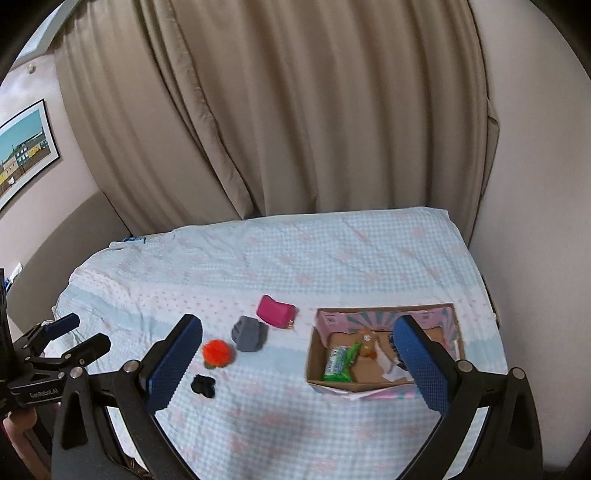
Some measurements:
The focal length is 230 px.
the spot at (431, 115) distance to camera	24.0 in
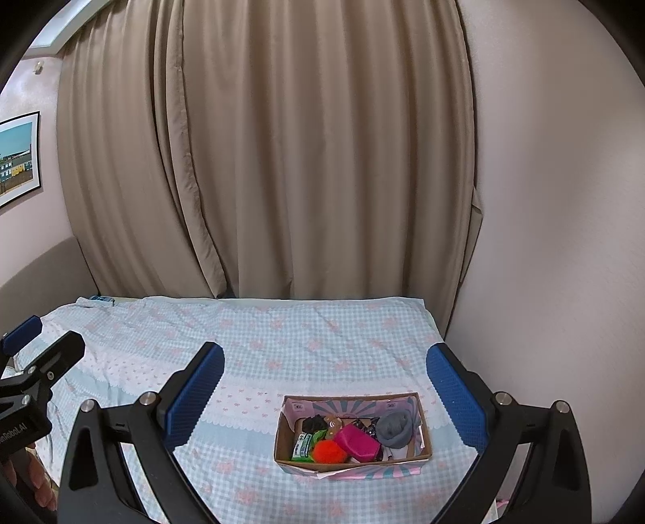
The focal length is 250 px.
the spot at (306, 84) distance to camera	25.9 in
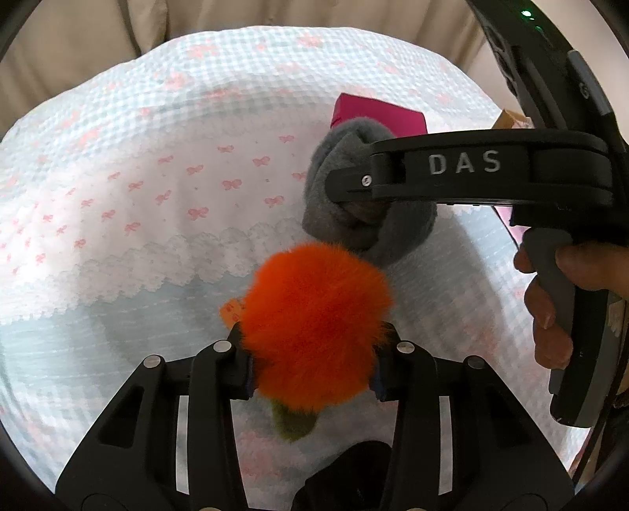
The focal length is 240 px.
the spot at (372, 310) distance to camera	3.4 in
